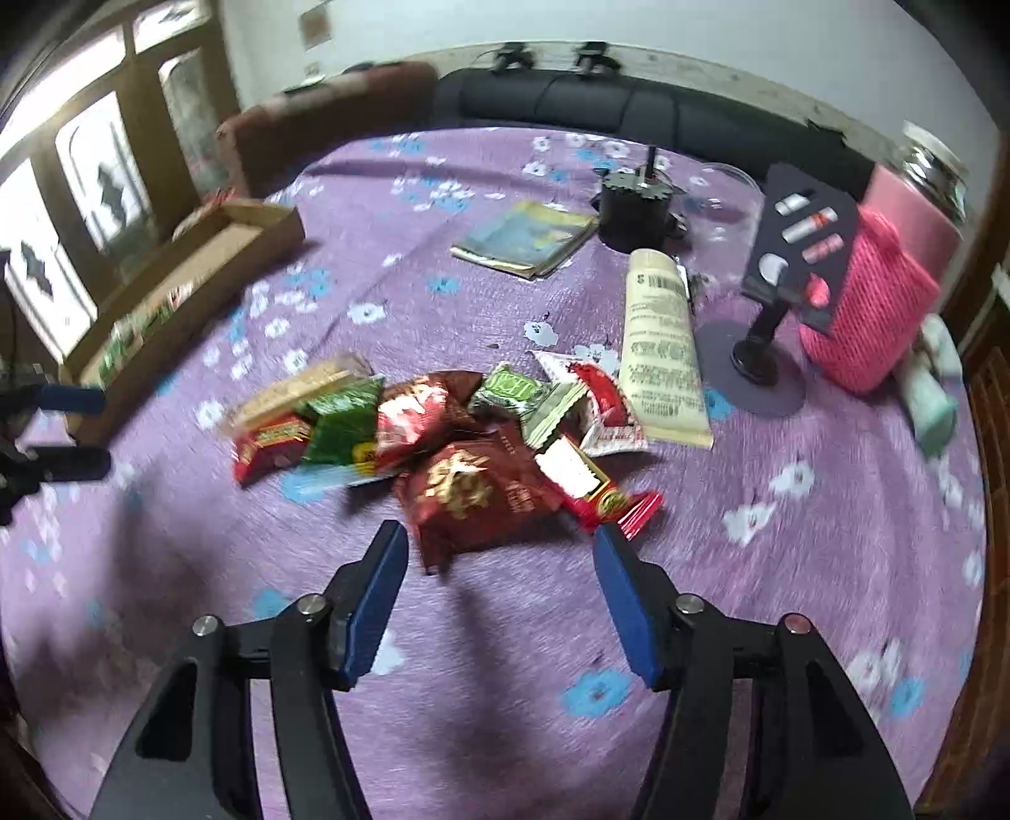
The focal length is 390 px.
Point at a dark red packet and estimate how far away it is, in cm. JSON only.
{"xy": [471, 494], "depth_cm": 13.8}
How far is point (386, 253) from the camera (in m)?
0.293
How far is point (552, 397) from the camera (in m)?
0.158
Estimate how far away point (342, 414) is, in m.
0.153
